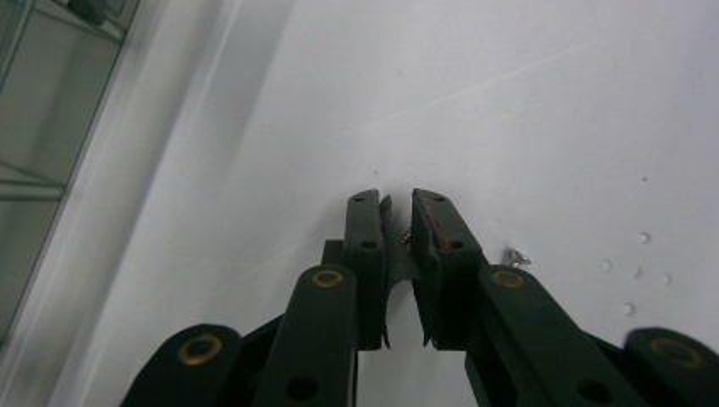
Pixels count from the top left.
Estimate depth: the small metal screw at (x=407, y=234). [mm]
Roughly 97 mm
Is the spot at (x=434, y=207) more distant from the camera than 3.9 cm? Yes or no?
Yes
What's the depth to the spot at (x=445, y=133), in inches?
Roughly 4.4 in
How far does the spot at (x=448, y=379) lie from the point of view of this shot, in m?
Roughly 0.112 m
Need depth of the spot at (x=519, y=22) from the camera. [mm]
Roughly 113 mm
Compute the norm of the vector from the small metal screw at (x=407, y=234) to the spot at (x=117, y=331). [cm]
Roughly 9.3 cm
